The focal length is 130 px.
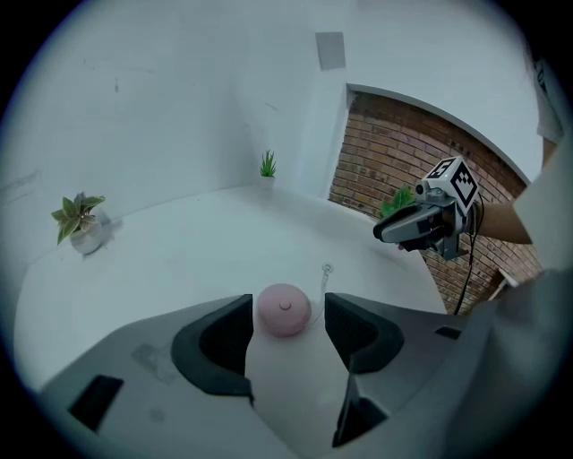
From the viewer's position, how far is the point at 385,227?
191 mm

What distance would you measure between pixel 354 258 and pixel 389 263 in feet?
0.274

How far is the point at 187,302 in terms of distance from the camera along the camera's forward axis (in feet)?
0.339

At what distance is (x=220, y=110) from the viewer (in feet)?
0.878

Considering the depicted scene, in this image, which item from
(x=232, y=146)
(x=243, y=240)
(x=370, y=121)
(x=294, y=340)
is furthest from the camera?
(x=370, y=121)

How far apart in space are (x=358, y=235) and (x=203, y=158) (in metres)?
0.436

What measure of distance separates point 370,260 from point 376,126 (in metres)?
0.924

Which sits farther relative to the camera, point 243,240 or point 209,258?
point 243,240

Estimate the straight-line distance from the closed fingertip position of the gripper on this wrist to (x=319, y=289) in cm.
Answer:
5.4

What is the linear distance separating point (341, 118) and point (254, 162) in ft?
2.088

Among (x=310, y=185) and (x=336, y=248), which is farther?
(x=310, y=185)

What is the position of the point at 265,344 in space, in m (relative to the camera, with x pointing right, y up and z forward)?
(-0.020, -0.096, 0.091)

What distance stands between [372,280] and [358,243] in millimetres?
101

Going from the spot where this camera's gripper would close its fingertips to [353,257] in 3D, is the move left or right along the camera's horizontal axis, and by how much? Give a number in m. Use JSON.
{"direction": "right", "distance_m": 0.103}

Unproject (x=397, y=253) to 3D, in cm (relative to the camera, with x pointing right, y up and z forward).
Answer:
(25.1, -5.5, 26.0)

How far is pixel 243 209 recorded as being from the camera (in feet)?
0.978

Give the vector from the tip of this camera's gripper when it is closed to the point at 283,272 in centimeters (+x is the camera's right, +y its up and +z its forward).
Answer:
(-1.5, -0.2, 5.5)

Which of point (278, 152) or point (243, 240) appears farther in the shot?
point (278, 152)

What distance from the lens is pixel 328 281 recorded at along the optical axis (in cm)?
16.4

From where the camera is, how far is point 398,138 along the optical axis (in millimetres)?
609

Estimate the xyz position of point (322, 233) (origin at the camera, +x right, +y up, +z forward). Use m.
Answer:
(0.069, -0.009, 0.273)

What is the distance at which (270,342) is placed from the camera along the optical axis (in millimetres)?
94

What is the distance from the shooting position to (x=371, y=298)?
0.487 ft

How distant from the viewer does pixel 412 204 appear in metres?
0.199

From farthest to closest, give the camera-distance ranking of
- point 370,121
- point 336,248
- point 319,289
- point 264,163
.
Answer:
point 370,121 → point 264,163 → point 336,248 → point 319,289

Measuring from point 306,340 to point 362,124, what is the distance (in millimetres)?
1080

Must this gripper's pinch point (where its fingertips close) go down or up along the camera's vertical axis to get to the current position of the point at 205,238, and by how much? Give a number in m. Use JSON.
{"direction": "up", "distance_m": 0.039}
